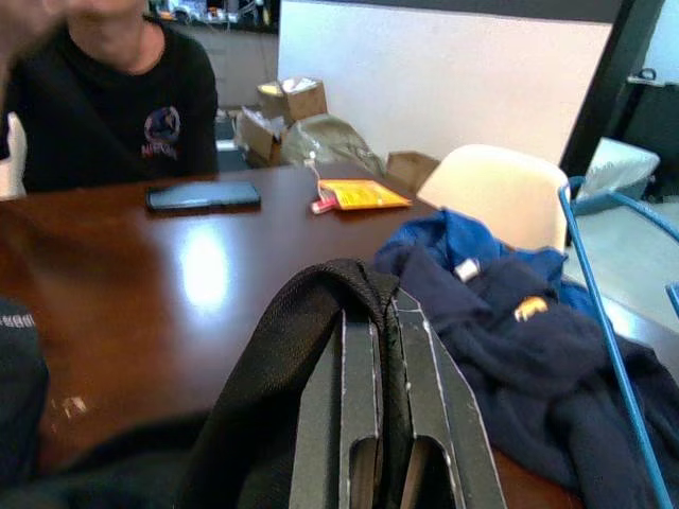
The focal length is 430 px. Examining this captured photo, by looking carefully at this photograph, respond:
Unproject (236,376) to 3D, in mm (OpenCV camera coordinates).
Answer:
(-23, 27, 94)

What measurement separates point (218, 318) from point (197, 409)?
0.115 metres

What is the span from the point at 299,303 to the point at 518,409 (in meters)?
0.300

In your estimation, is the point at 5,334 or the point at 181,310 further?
the point at 181,310

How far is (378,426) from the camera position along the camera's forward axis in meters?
0.063

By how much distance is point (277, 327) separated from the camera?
94mm

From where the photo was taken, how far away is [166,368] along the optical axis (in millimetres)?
371

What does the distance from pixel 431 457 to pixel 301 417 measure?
2.0cm

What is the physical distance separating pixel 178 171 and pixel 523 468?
2.746 feet

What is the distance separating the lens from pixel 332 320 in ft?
0.298

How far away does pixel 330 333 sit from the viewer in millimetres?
90

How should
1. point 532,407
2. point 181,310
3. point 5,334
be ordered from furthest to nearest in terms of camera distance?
point 181,310, point 532,407, point 5,334

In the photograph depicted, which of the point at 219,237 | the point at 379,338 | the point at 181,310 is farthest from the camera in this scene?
the point at 219,237

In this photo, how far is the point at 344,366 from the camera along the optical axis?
2.87 inches

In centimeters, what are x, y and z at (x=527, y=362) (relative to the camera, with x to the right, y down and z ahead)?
(14.6, 8.7, 33.7)

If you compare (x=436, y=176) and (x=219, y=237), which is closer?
(x=219, y=237)

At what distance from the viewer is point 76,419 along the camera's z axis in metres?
0.317

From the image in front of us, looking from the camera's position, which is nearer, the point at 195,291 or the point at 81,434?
the point at 81,434

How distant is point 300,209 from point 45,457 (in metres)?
0.481

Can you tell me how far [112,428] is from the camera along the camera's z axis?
314mm

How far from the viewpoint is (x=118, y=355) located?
1.238 ft

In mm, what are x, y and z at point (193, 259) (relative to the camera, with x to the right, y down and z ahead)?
(-183, 9, 529)

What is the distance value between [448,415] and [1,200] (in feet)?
2.450
